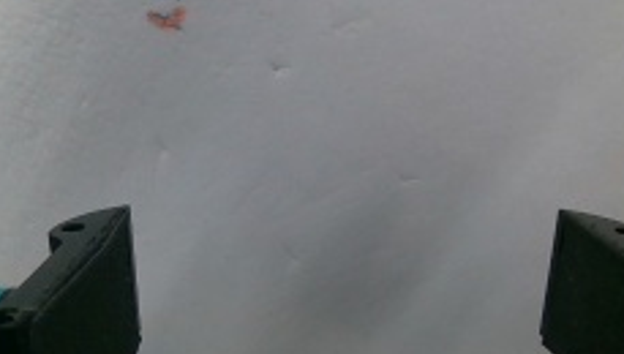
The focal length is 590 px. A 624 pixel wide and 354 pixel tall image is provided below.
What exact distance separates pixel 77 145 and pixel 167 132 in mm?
25

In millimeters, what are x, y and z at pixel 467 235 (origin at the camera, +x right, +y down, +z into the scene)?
(42, 16, 161)

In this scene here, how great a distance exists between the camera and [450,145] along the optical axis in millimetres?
156

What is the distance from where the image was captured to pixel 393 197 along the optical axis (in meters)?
0.16

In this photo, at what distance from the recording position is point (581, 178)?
15.7 centimetres

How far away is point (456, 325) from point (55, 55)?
131 millimetres

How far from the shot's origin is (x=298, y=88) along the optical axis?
154 millimetres

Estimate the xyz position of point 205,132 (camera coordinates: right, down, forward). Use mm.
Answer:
(-28, -12, 157)

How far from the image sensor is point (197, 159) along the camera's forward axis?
0.16 meters

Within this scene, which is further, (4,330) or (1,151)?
(1,151)

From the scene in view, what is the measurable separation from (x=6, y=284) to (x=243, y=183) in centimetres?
7.7

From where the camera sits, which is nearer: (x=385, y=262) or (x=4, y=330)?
(x=4, y=330)

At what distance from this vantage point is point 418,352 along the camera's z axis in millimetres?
168

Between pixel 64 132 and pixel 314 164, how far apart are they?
0.07 m

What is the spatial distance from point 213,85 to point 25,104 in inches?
2.02

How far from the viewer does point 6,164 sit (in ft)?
0.52

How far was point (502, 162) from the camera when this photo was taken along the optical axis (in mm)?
157

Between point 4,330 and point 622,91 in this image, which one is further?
point 622,91

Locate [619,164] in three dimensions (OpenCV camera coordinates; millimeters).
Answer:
(79, -3, 156)

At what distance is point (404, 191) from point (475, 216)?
20 millimetres

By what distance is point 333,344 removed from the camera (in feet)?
0.55
